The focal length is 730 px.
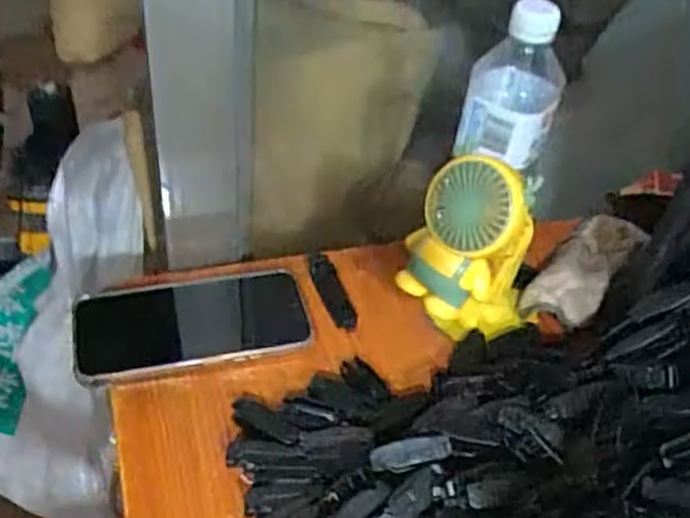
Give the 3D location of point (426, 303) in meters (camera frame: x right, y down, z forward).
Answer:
(0.056, 0.030, 0.494)

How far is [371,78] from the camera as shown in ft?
2.736

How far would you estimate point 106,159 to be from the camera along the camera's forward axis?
781mm

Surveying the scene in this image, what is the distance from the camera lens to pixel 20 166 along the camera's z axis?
1.242 metres

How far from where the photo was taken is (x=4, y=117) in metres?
1.727

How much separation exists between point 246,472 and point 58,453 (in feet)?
1.259

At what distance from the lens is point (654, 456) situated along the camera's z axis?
1.311 feet

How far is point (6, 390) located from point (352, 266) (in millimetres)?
496

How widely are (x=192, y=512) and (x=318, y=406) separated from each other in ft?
0.341

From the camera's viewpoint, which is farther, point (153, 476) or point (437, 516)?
point (153, 476)

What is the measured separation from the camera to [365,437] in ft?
1.483

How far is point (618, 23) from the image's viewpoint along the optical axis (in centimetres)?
115.4

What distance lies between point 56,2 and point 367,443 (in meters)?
1.615

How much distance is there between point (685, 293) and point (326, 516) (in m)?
0.267

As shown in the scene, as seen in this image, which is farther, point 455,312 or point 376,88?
point 376,88

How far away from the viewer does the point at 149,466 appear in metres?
0.446

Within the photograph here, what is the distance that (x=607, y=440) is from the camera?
0.411 metres

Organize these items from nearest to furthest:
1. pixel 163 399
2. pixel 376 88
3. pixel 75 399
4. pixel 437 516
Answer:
pixel 437 516, pixel 163 399, pixel 75 399, pixel 376 88

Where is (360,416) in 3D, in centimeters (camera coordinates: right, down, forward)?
(1.0, 10.4, 47.5)

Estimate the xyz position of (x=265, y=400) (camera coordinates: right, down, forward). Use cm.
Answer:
(-5.4, 9.7, 49.1)

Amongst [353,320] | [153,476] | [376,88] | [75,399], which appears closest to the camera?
[153,476]

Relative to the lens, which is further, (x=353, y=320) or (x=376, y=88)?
(x=376, y=88)

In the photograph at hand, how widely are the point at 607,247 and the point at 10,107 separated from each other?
5.149 feet
